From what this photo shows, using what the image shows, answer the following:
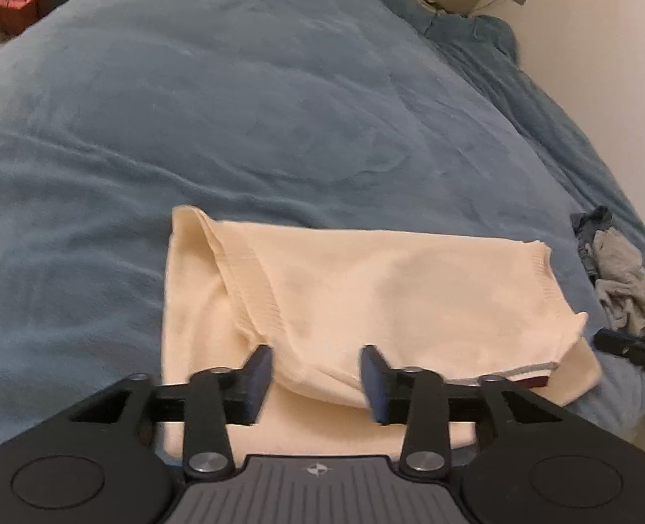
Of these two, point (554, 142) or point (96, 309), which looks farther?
point (554, 142)

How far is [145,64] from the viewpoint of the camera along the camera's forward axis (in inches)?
14.39

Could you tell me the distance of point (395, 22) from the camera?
80.1 cm

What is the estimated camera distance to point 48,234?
20.1cm

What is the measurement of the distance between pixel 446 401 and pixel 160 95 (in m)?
0.40

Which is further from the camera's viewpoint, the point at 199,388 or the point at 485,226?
the point at 485,226

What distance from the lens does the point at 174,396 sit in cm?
8.5

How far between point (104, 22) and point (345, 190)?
0.45 metres

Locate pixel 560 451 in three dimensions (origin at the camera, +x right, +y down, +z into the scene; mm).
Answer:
(48, 37, 55)

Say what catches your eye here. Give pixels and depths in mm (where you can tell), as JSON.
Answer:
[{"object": "cream knit sweater", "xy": [368, 299], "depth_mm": 248}, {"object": "blue duvet", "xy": [220, 111], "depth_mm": 379}, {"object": "pale wall", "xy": [616, 71]}]

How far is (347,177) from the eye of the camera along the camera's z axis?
39.1 centimetres

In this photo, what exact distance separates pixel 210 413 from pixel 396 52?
758mm

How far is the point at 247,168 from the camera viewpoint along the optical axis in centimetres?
34.6

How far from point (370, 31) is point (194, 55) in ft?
1.44

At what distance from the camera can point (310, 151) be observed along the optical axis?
0.40 m

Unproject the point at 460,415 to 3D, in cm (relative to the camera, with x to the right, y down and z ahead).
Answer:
(3.7, 4.0, 8.8)

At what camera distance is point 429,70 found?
2.100 feet

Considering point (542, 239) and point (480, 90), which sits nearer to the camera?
point (542, 239)
